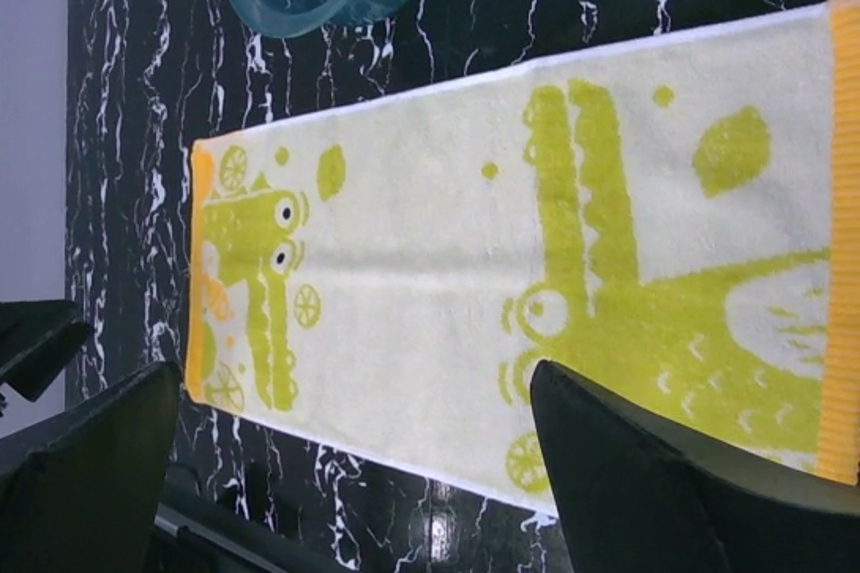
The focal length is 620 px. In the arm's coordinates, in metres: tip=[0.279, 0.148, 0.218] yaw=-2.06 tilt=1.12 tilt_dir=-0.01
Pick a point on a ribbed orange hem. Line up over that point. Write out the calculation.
Ribbed orange hem: pixel (830, 447)
Spot straight below the gripper: (654, 349)
Offset right in the picture ≈ 0.066 m
Offset up in the picture ≈ -0.039 m
Picture right, in the arm's axes = (cos(yaw), sin(yaw)) = (cos(-2.06), sin(-2.06)) = (-0.470, -0.883)
Picture up, in the arm's axes = (-sin(yaw), cos(yaw)) = (0.883, -0.470)
Move = offset right * picture right + offset up * picture up = 0.066 * (-0.470, -0.883) + (-0.039) * (0.883, -0.470) = (-0.065, -0.040) m
Target = tip + move = (0.279, 0.148) + (-0.065, -0.040) = (0.214, 0.108) m
Distance to move = sqrt((-0.065)^2 + (-0.040)^2) = 0.076 m
Lined up before moving (within 0.02 m)? 0.076 >= 0.02, so no
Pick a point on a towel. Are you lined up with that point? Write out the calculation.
Towel: pixel (630, 213)
Spot straight below the gripper: (654, 349)
Offset right in the picture ≈ -0.008 m
Offset up in the picture ≈ 0.066 m
Picture right, in the arm's axes = (cos(yaw), sin(yaw)) = (cos(-2.06), sin(-2.06)) = (-0.470, -0.883)
Picture up, in the arm's axes = (-sin(yaw), cos(yaw)) = (0.883, -0.470)
Move = offset right * picture right + offset up * picture up = -0.008 * (-0.470, -0.883) + 0.066 * (0.883, -0.470) = (0.062, -0.024) m
Target = tip + move = (0.279, 0.148) + (0.062, -0.024) = (0.341, 0.124) m
Distance to move = sqrt(0.062^2 + (-0.024)^2) = 0.066 m
Lined up (within 0.02 m)? 0.066 >= 0.02, so no
